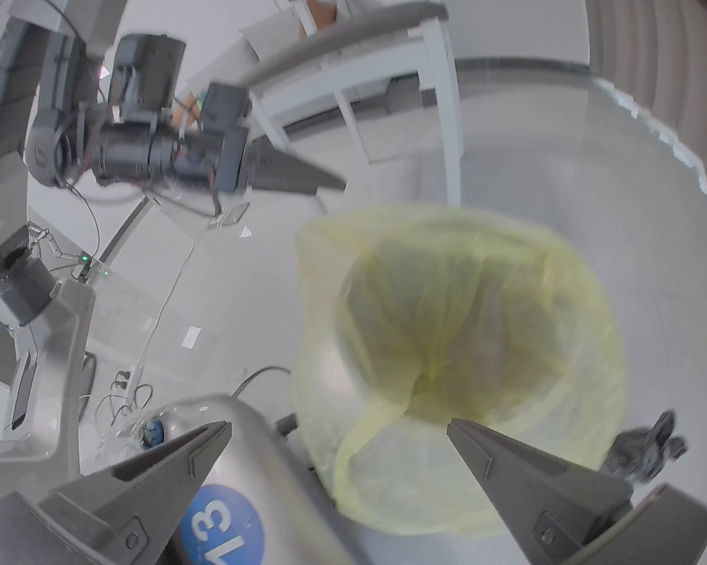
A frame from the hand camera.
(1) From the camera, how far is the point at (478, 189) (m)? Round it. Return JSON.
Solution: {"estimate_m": 0.59}
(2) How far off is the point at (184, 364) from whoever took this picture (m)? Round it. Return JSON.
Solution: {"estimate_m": 0.60}
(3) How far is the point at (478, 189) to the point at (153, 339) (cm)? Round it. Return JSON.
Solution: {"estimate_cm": 124}
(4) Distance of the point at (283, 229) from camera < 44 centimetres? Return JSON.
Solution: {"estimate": false}
